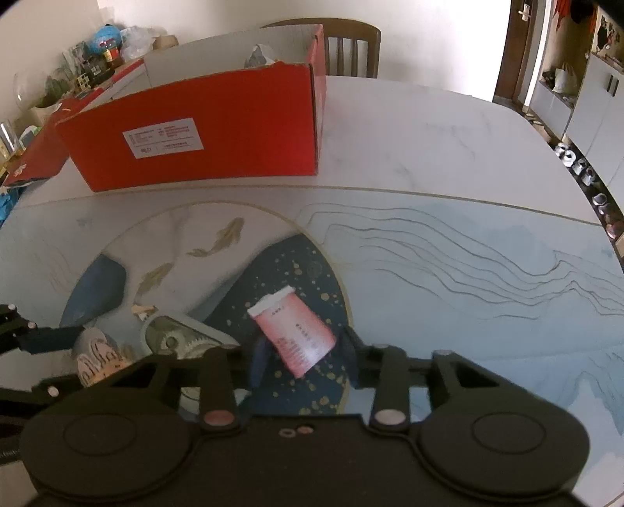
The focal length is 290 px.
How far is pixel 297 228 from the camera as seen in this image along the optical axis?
0.219 metres

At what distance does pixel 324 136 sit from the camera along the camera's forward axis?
290mm

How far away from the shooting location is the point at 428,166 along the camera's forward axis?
254 mm

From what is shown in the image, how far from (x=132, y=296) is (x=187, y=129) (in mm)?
144

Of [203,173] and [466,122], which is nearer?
[203,173]

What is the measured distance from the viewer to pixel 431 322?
0.169m

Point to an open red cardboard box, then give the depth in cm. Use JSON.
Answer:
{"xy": [218, 129], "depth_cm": 21.1}

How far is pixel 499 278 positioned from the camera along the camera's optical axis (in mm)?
182

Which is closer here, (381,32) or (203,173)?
(203,173)

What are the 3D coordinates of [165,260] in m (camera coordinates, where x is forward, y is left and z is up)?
(0.213, 0.112, 0.006)

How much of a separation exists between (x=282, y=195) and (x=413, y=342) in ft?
0.518

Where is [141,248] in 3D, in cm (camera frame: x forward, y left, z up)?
(22.2, 14.2, 1.7)

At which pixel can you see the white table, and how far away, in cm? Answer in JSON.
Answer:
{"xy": [429, 129], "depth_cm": 29.5}

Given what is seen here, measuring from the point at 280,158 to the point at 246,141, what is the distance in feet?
0.112

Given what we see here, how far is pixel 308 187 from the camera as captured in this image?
246 mm

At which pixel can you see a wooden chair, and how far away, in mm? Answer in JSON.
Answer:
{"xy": [354, 31], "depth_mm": 720}

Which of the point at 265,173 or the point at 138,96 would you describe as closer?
the point at 138,96

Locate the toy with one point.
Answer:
(97, 359)

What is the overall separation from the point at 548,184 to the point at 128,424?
1.297ft

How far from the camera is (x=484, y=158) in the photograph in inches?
10.31

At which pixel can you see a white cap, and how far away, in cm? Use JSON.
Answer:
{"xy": [272, 302], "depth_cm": 14.3}

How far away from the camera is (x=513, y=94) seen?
75.81 inches
